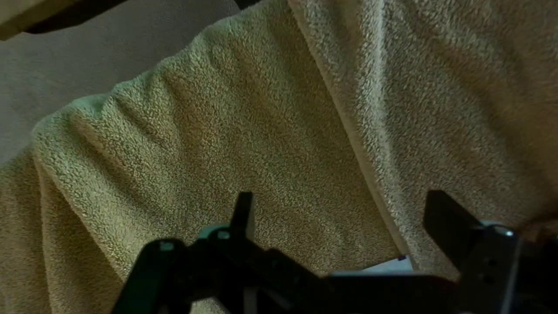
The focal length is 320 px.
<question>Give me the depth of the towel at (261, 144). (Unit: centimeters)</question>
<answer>The towel at (261, 144) sits about 28.8 centimetres away.</answer>
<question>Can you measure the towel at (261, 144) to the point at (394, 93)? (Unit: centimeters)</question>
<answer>My estimate is 12.3 centimetres.</answer>
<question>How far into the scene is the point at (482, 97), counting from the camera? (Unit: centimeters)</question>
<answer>I'd say 26.9 centimetres.</answer>
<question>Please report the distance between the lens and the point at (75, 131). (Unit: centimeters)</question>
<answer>The depth is 28.9 centimetres.</answer>
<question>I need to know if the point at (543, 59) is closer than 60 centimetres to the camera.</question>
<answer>Yes.</answer>
